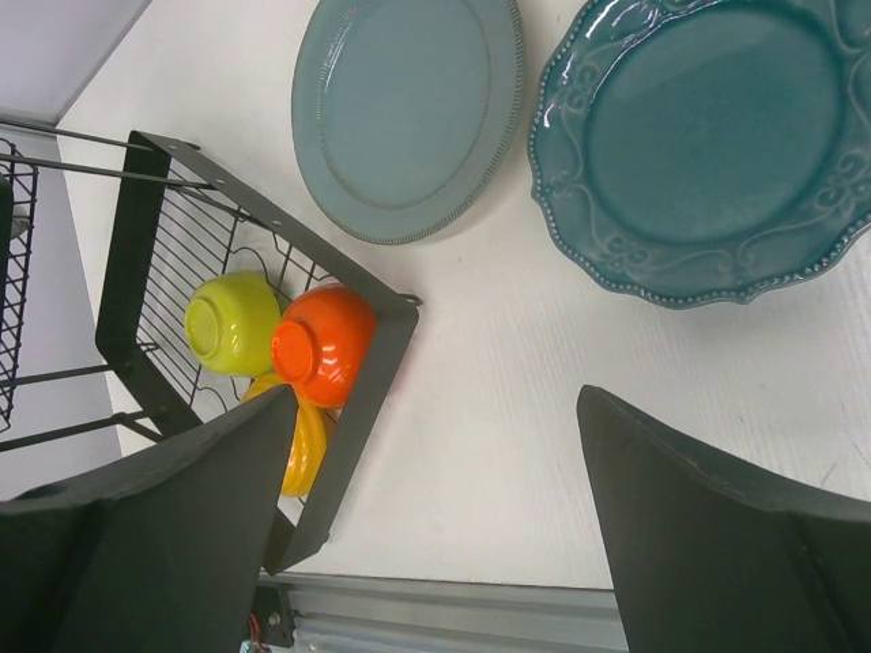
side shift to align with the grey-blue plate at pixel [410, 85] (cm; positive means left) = 1.9
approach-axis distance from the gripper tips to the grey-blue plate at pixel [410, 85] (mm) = 319
